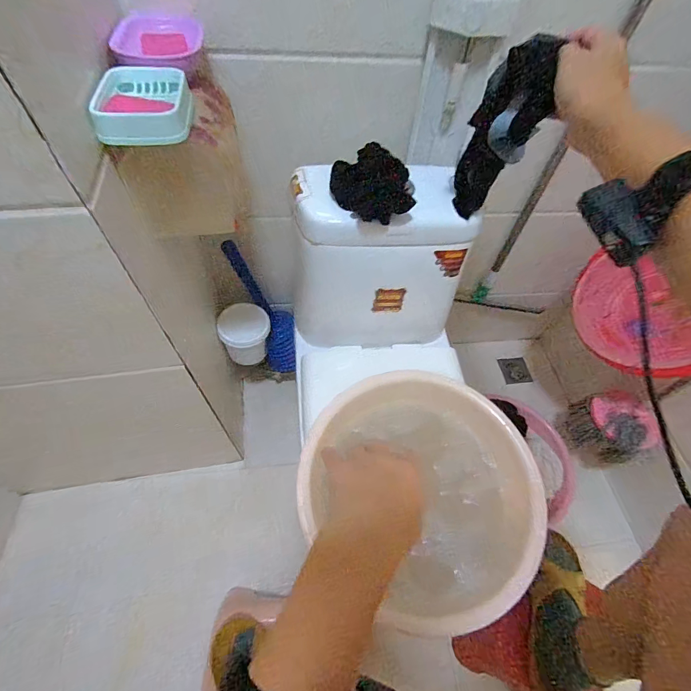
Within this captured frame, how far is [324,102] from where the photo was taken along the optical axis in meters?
0.672

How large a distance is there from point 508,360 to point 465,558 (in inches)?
37.07

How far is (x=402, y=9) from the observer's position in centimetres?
55.5

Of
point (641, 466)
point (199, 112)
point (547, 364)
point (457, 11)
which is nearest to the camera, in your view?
point (199, 112)

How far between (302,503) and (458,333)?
1001mm

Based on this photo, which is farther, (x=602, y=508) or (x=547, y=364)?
(x=547, y=364)

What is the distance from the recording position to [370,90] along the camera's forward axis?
64.8cm

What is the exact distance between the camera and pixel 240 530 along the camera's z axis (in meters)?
1.048

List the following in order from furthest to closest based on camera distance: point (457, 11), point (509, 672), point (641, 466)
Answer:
point (641, 466)
point (509, 672)
point (457, 11)

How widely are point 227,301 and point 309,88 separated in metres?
0.477

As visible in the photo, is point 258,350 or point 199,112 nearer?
point 199,112

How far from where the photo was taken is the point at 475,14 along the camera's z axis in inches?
20.13

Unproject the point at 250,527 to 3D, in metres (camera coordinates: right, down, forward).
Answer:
(-0.282, 0.542, 1.075)

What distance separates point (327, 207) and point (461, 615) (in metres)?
0.624

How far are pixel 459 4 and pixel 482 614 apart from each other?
2.788 ft

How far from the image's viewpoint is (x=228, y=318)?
891 millimetres

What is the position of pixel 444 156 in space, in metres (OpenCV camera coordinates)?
(0.191, -0.363, 0.692)

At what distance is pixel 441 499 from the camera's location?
56.9 centimetres

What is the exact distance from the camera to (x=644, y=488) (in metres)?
0.947

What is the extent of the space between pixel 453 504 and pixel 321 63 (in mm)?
774

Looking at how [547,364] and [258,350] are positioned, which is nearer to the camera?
[258,350]

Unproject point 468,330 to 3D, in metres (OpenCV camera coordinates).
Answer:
(0.461, -0.055, 1.347)

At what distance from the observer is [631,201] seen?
30.0cm
